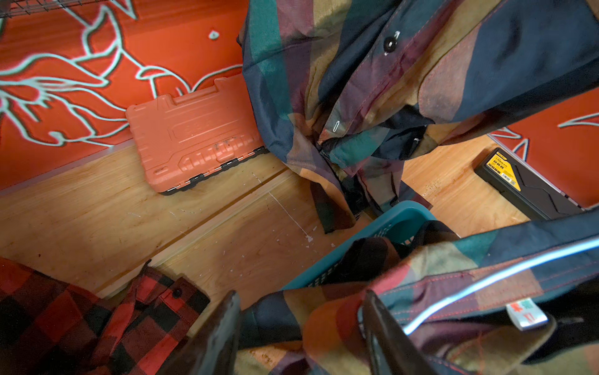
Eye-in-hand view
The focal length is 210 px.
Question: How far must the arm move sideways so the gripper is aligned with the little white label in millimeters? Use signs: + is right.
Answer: 130

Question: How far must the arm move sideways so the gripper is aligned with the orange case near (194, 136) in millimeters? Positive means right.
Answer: -205

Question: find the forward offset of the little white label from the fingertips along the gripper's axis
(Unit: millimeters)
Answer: 14

